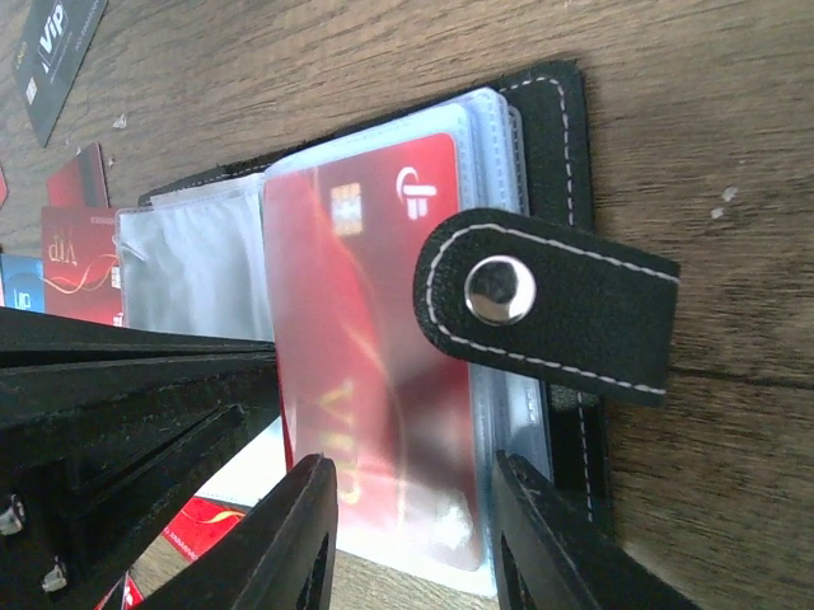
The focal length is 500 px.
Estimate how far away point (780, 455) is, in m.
0.078
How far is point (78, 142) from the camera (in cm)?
21.1
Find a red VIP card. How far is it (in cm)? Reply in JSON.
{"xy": [374, 399], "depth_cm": 10.6}
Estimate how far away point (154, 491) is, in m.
0.117
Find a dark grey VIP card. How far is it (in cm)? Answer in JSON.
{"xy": [60, 26], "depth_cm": 21.2}
